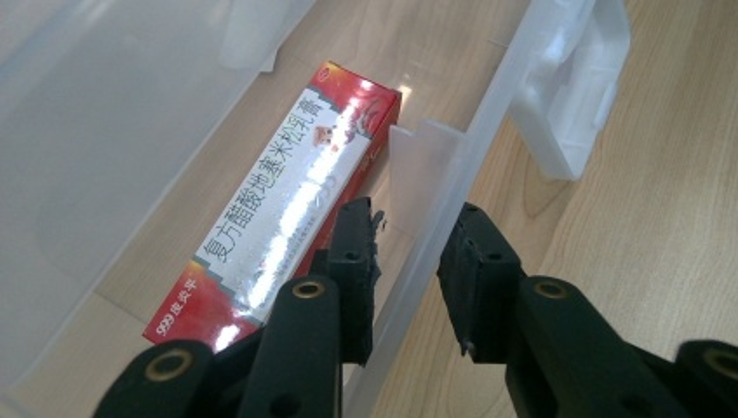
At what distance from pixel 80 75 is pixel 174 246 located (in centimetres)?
12.2

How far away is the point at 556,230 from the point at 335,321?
14.8cm

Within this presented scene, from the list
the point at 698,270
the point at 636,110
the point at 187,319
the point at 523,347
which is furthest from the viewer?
the point at 636,110

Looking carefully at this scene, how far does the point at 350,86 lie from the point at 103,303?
0.504 feet

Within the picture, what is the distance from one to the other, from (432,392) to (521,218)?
0.089 metres

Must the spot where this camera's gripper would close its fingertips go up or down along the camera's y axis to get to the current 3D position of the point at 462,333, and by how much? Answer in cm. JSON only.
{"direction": "down", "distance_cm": 1.9}

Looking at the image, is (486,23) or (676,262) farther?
(486,23)

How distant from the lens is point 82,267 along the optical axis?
7.14 inches

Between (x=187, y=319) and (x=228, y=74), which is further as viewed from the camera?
(x=228, y=74)

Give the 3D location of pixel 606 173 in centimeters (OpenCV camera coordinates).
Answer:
(11.8, -1.8, 18.6)

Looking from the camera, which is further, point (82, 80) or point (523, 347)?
point (82, 80)

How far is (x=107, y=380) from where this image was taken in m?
0.165

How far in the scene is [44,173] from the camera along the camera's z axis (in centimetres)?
19.6

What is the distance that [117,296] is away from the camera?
6.95 inches

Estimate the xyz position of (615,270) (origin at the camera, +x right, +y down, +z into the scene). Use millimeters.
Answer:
(112, 28, 171)

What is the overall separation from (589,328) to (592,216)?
0.462 ft

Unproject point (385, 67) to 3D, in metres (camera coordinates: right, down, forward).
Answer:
(0.009, -0.079, 0.211)

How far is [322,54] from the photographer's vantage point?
0.216 meters

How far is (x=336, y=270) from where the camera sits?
0.250 feet

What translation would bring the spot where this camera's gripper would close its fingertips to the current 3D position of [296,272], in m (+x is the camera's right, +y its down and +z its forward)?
(-0.039, 0.018, 0.038)

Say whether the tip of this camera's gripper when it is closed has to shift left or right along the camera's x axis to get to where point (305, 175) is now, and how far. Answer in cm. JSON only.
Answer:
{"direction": "left", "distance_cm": 3.7}

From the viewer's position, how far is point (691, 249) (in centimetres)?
17.3

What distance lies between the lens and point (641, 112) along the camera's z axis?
196mm

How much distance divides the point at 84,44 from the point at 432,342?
25.6 centimetres

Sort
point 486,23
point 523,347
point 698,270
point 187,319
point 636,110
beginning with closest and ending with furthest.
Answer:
point 523,347 < point 187,319 < point 698,270 < point 636,110 < point 486,23

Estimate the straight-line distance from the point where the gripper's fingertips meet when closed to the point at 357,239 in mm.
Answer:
32

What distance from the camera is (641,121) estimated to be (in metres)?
0.194
